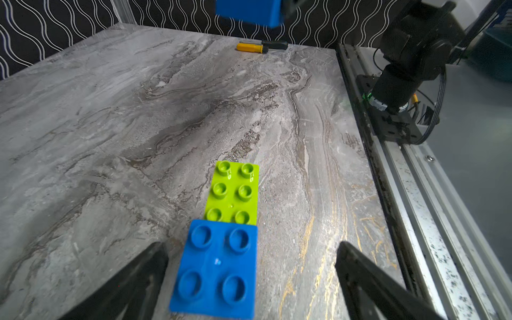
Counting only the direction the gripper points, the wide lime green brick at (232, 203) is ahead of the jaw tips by 0.9 in.
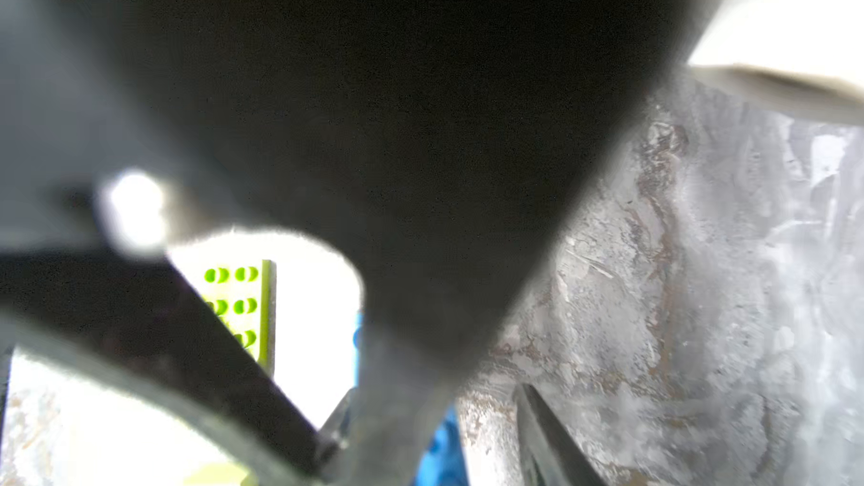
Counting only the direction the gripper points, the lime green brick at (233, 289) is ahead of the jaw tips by 3.2 in.
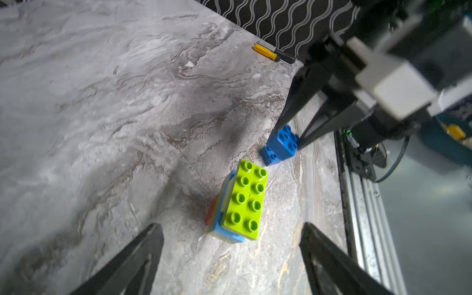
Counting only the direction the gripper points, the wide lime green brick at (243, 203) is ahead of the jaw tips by 1.8 in.
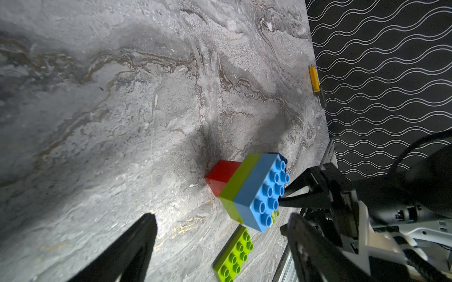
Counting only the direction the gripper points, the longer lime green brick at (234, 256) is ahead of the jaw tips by 2.0 in.
